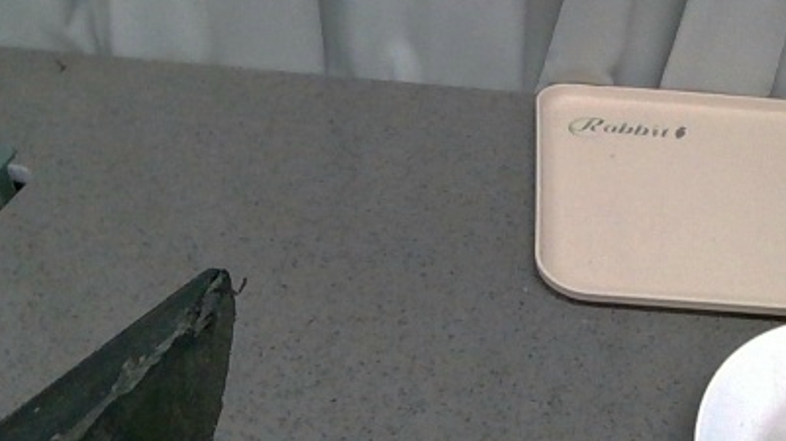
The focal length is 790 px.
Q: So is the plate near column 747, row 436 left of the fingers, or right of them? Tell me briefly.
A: Right, as far as I can tell.
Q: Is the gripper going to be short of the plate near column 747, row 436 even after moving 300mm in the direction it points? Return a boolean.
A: false
